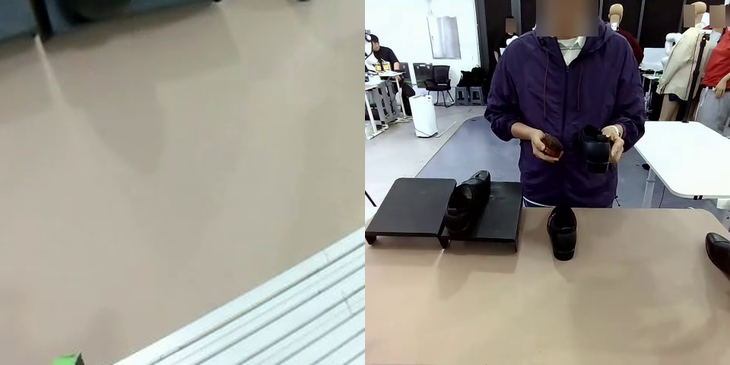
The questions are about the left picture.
- Looking at this photo, would you say the point at 73,324 is nearer to the camera than the point at 224,87? (yes/no)
- yes
- How far from the camera would you say the point at 119,198 is?
- 559 mm
- The point at 218,346 or the point at 87,242, which one's closer?
- the point at 87,242
- Range to the point at 310,31?
- 671 mm
- If I'm looking through this camera, how far away is the point at 323,165?
- 638 mm
